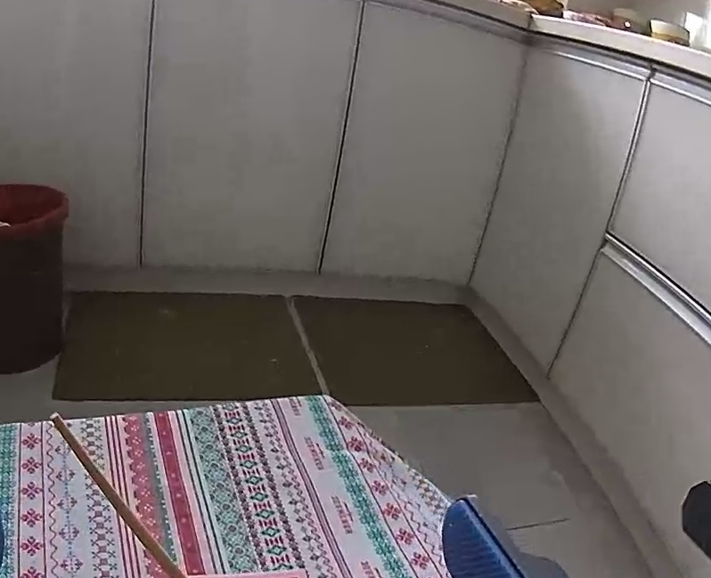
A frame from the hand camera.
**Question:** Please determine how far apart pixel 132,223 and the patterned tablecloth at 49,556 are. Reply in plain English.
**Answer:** About 85.3 centimetres.

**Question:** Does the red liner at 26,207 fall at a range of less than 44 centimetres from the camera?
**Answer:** no

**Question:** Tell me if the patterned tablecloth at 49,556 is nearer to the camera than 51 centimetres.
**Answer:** yes

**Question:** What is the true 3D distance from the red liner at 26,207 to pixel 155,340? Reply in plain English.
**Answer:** roughly 37.4 centimetres

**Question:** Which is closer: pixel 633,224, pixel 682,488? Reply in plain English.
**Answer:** It looks like pixel 682,488 is nearer.

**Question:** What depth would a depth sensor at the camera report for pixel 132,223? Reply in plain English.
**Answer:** It's about 107.3 centimetres away.

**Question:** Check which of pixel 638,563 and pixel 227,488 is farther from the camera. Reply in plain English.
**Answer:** pixel 638,563

